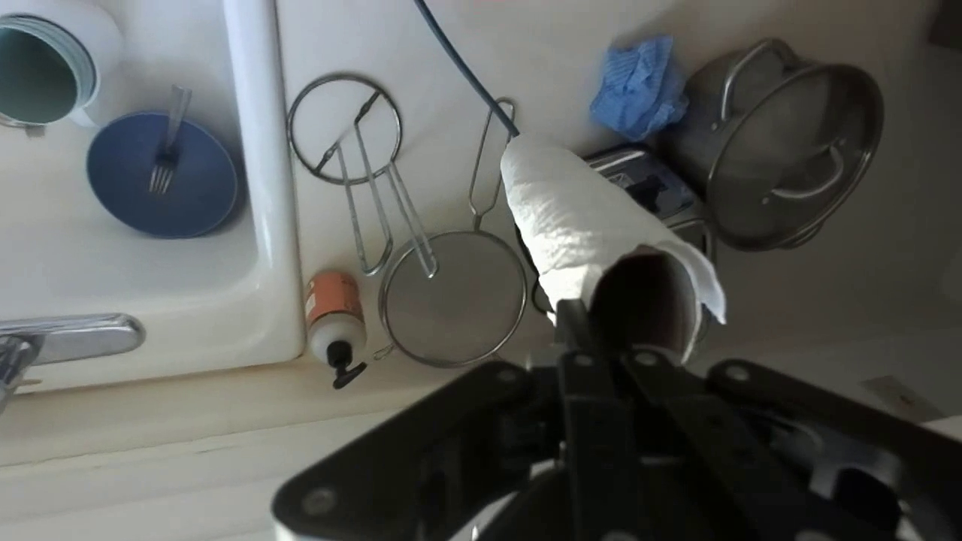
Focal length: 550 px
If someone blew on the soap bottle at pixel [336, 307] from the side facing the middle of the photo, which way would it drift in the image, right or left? left
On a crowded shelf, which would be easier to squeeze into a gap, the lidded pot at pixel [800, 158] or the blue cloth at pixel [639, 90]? the blue cloth
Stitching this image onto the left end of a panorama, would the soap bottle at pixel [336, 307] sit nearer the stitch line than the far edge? no
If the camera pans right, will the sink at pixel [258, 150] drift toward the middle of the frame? no
